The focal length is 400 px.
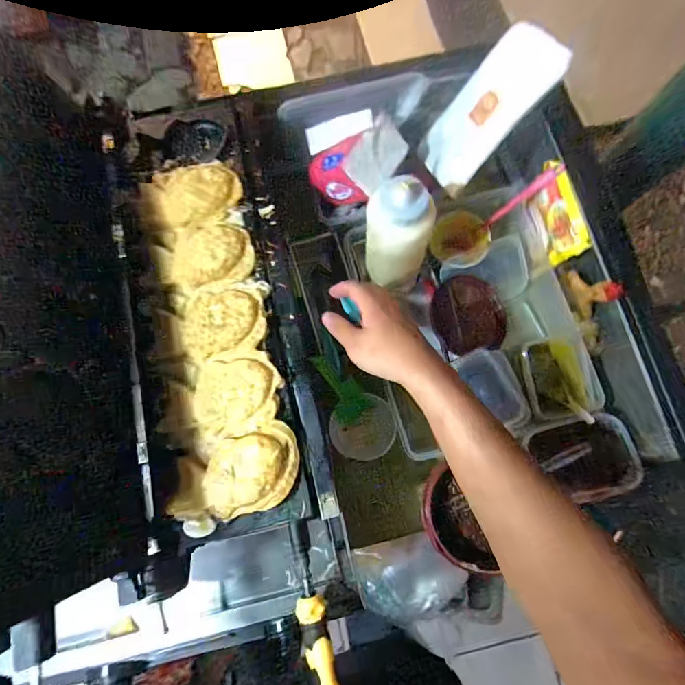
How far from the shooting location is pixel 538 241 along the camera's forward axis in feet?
1.936

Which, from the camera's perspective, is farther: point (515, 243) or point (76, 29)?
point (76, 29)

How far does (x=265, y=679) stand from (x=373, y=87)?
2.745 ft

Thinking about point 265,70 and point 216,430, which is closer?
point 216,430

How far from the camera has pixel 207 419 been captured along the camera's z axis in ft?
1.309

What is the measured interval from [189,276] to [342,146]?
259 millimetres

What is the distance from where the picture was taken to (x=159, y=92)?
1559mm

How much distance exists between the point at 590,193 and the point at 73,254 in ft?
1.922

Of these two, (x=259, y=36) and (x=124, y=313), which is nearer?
(x=124, y=313)

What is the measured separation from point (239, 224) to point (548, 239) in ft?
1.403

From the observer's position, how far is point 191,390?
0.408 metres

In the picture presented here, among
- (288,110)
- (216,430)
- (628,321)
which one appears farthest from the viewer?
(288,110)

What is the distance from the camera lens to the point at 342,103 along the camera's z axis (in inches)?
21.17

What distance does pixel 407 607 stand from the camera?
2.126ft

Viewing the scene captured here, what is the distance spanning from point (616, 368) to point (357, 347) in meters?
0.360

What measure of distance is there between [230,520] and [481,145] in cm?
54.8

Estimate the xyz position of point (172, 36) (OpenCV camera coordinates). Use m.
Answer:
(-0.651, -1.172, 1.525)

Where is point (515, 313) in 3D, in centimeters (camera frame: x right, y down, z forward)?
(27.5, -4.6, 63.0)

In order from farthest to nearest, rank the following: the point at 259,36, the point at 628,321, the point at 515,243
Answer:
the point at 259,36 → the point at 515,243 → the point at 628,321

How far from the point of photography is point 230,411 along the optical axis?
399 mm

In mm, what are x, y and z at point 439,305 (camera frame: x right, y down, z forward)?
(150, -58, 613)

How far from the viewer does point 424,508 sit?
46.8 cm

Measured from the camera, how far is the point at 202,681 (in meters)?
0.584
